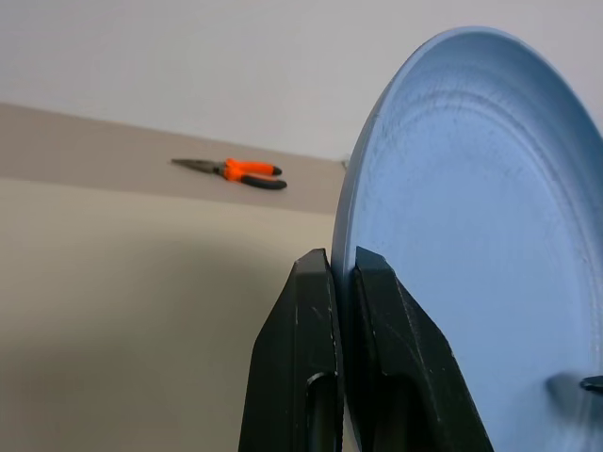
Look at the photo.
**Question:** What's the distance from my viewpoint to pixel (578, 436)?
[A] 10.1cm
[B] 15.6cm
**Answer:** B

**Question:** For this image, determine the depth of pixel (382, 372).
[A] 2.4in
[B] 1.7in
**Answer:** A

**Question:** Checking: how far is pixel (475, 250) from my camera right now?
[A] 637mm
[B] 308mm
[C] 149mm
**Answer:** C

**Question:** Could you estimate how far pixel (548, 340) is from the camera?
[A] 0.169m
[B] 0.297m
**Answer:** A

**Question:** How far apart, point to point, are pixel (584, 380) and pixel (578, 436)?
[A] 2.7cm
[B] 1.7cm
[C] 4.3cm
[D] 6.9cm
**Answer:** A

